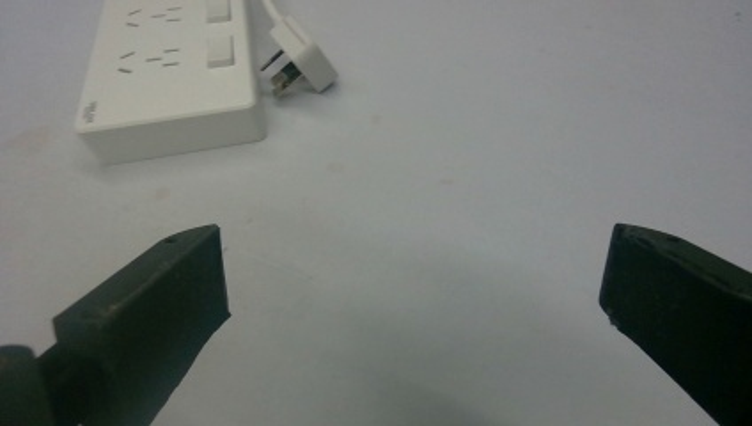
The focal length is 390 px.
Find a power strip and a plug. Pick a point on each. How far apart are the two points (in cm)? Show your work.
Power strip: pixel (171, 102), depth ≈ 19.4 cm
Plug: pixel (309, 66), depth ≈ 21.4 cm
Offset across the image ≈ 7.1 cm
Depth offset = 21.4 - 19.4 = 2.0 cm
Straight-line distance = sqrt(offset across the image^2 + depth offset^2) = sqrt(7.1^2 + 2.0^2) = 7.4 cm
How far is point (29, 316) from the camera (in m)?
0.159
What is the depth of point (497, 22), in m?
0.284
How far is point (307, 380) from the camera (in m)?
0.148
